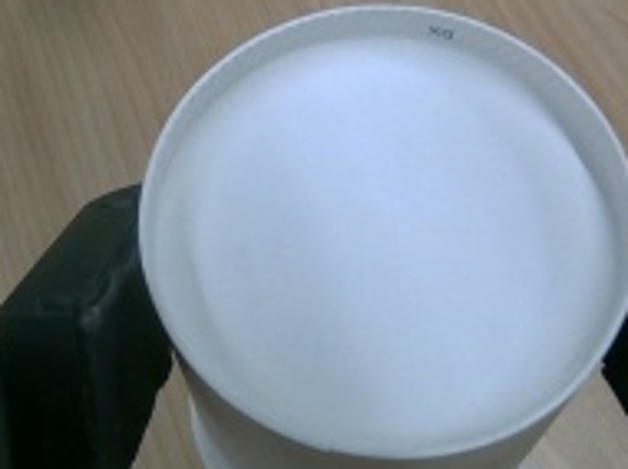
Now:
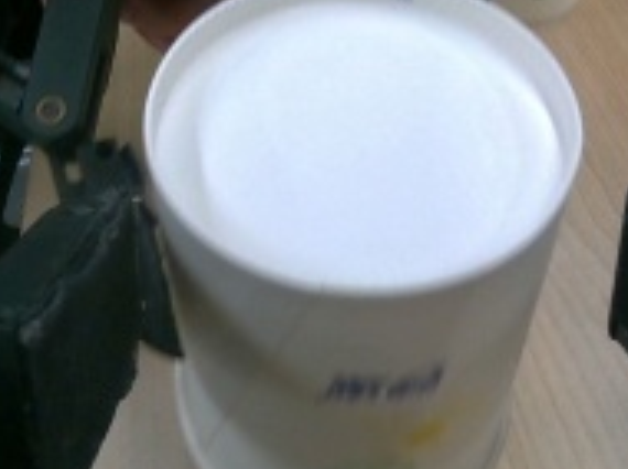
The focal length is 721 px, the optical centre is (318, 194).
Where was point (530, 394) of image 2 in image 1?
hidden
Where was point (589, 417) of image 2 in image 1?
hidden
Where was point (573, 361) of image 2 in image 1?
hidden
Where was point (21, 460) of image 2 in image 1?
on the gripper
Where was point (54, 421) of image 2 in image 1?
on the gripper
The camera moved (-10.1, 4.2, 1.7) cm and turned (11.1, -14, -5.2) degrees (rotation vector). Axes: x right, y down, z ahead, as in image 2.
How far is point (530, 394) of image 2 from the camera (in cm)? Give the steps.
Same point in image 1: hidden, so can't triangulate
Estimated depth ~ 23.9 cm
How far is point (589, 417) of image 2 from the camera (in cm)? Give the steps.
Same point in image 1: hidden, so can't triangulate
Estimated depth ~ 23.1 cm
